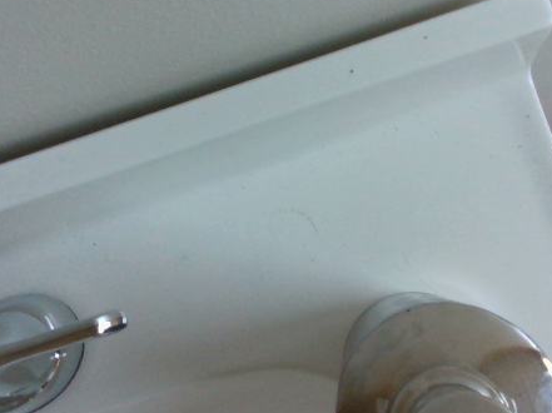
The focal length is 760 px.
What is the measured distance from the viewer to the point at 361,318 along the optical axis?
35.3cm

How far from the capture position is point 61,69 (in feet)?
0.916

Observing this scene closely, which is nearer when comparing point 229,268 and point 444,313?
point 444,313

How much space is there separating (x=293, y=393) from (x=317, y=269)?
59 mm

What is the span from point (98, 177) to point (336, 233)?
0.372ft

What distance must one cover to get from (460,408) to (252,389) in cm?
20.3

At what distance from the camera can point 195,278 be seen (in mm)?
366

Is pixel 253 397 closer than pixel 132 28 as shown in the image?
No

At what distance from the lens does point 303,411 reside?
360mm

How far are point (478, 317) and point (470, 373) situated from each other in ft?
0.081

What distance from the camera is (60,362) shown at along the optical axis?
1.171 ft

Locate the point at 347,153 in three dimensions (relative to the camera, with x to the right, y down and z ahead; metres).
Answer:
(0.034, -0.026, 0.364)

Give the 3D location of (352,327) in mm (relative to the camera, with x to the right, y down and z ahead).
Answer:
(36, 57, 360)

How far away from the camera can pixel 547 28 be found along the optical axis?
32.2cm

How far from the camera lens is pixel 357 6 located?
29.8 cm

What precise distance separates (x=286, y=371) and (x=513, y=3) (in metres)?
0.195

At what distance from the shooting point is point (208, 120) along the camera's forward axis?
32.2cm

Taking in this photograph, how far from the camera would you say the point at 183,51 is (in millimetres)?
293

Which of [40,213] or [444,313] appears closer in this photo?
[444,313]

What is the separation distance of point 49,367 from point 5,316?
31 mm

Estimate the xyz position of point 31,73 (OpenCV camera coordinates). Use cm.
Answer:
(-8.8, -4.8, 27.6)
